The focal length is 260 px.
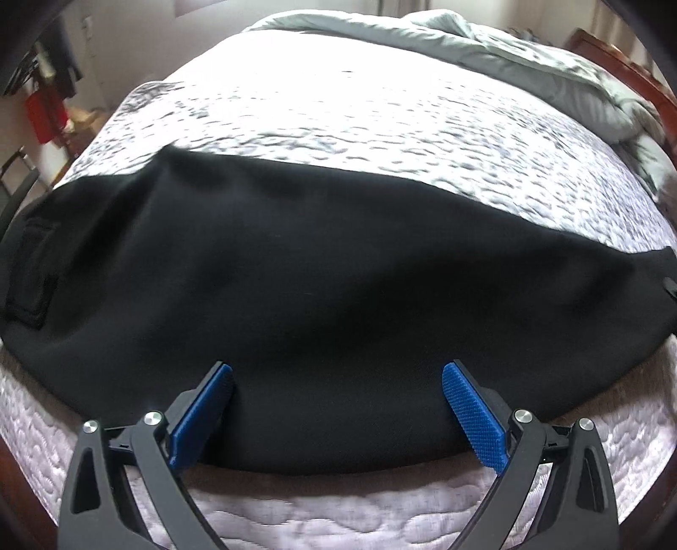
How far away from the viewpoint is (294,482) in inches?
3.91

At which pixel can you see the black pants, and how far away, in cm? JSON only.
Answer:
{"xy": [339, 262], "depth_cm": 13.6}

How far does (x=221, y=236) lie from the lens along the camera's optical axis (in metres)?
0.141

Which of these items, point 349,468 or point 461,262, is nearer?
point 349,468

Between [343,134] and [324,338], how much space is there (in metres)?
0.211

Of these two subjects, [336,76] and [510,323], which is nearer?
[510,323]

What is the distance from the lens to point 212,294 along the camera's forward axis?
129 millimetres

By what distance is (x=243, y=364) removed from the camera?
4.54 inches

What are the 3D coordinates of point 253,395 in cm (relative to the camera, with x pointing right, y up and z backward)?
(-3.9, -5.0, -10.8)

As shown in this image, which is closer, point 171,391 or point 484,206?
point 171,391

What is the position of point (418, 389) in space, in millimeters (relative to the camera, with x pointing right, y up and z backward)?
(38, -49, -113)

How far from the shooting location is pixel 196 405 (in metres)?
0.077

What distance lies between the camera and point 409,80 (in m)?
0.382

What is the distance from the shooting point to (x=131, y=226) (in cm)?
14.4

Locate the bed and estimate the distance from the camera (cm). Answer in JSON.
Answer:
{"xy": [347, 504], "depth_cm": 9.5}

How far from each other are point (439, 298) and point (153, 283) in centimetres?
16.8

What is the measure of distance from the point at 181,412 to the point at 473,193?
0.250m

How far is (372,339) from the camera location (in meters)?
0.125

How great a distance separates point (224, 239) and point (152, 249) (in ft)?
0.180
